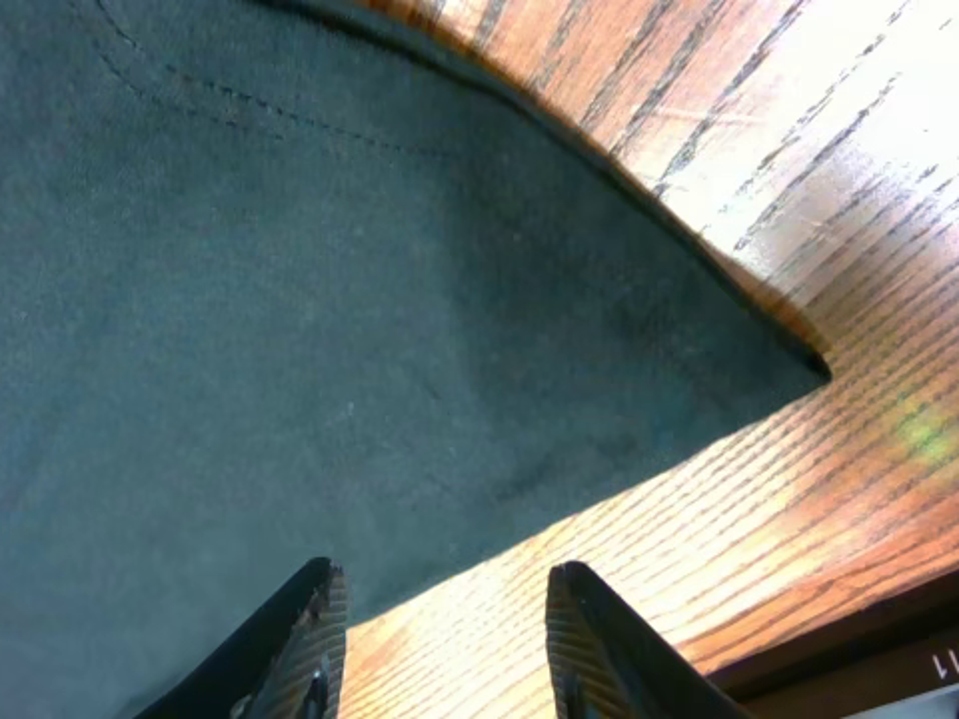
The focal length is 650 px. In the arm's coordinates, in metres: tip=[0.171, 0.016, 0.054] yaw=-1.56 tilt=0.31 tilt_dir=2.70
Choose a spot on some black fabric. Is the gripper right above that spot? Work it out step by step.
Black fabric: at (260, 316)
Going straight down, the gripper lands at: (486, 324)
Offset right in the image: about -0.054 m
Offset up in the image: about -0.004 m
Image right, in the arm's axes = (cos(yaw), sin(yaw)) = (cos(-1.56), sin(-1.56)) = (0.011, -1.000)
Image up, in the arm's axes = (-sin(yaw), cos(yaw)) = (1.000, 0.011)
Move = offset right * image right + offset up * image up = -0.054 * (0.011, -1.000) + (-0.004) * (1.000, 0.011) = (-0.005, 0.054) m
Goal = tip + move = (0.171, 0.016) + (-0.005, 0.054) = (0.166, 0.070) m
Distance to move = sqrt((-0.005)^2 + 0.054^2) = 0.054 m
Lined up (within 0.02 m)? 0.054 >= 0.02, so no
